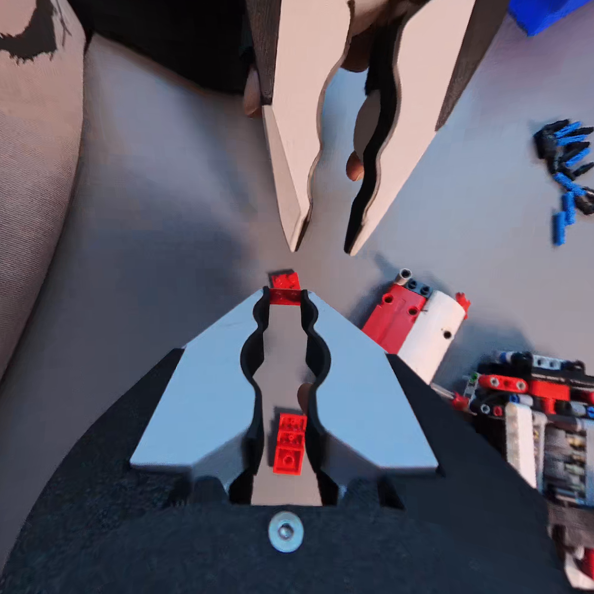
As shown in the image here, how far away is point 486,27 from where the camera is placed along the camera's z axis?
0.123 meters

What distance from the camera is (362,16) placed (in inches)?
5.37

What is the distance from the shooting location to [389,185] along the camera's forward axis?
145 mm

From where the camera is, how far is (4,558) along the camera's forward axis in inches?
5.55

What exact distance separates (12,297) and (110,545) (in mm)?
169

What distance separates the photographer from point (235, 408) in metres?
0.073

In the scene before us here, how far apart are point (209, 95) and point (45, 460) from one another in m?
0.245

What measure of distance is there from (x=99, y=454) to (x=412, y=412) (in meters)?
0.073

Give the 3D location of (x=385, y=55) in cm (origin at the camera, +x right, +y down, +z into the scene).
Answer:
(3.5, -9.3, 12.8)

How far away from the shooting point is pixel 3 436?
6.03 inches

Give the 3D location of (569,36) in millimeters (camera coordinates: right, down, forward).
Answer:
(219, -208, 268)

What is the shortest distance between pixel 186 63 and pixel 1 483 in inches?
10.63

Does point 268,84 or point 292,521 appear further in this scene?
point 268,84

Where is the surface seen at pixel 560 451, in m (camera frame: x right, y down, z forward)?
(0.140, 0.083, 0.158)

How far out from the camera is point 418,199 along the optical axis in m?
0.218

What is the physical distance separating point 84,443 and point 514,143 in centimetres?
30.8

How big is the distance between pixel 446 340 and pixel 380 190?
97 mm

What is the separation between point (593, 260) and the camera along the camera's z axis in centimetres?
22.6

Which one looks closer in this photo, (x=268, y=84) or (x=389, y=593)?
(x=389, y=593)

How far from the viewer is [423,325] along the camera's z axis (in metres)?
0.180
